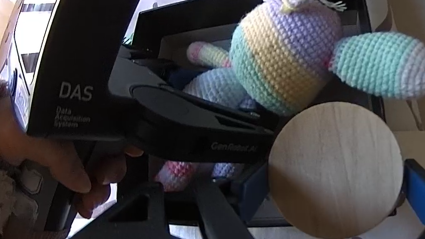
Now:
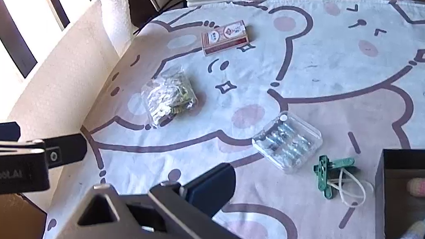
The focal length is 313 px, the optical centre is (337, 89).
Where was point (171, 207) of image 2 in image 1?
on the gripper
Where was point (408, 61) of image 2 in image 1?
out of view
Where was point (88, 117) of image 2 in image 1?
out of view
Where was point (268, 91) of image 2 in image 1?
out of view
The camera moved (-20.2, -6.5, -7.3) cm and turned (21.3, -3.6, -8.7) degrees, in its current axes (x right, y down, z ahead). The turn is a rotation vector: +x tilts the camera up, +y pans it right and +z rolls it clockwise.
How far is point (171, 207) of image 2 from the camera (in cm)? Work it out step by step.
In image 1: it moves with the camera, so can't triangulate
Depth ≈ 6.9 cm
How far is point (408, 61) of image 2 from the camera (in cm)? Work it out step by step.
In image 1: out of view, so can't triangulate
Depth ≈ 51.7 cm
